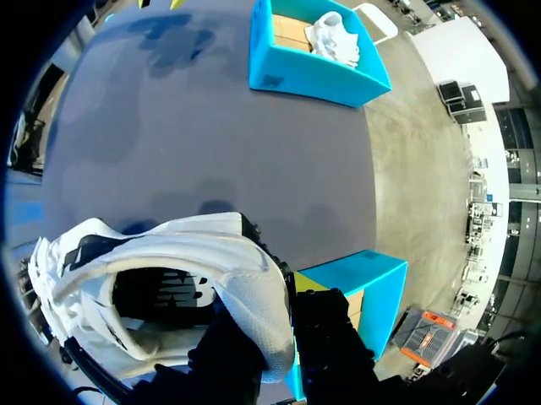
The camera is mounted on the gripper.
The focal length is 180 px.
Question: How far away does the counter located at (194,126) sit from the point where this was shot?
[a] 28.6 centimeters
[b] 13.3 centimeters
Answer: [a]

Question: distance from camera to the surface at (319,241)?
[a] 39.4 centimeters
[b] 66.7 centimeters
Answer: [a]

Question: how far apart the surface at (319,241) and the counter located at (194,126)
[a] 35.8 centimeters
[b] 71.8 centimeters
Answer: [a]

Question: I'd like the distance from the camera to the surface at (363,118).
[a] 201.0 centimeters
[b] 43.2 centimeters
[c] 93.1 centimeters
Answer: [b]

Question: Depth comparison between the surface at (274,157) and the surface at (377,129): which is farther?
[a] the surface at (377,129)
[b] the surface at (274,157)
Answer: [a]

Question: Would you say the surface at (418,140) is behind the surface at (197,185), depth-wise, from the camera's view?
[a] Yes
[b] No
Answer: [a]

Question: depth of the surface at (364,272)
[a] 32.0 centimeters
[b] 59.0 centimeters
Answer: [a]

Question: Measure the surface at (418,140) to the surface at (274,157), straight line.
[a] 265.3 centimeters
[b] 545.0 centimeters
[c] 1119.4 centimeters
Answer: [a]

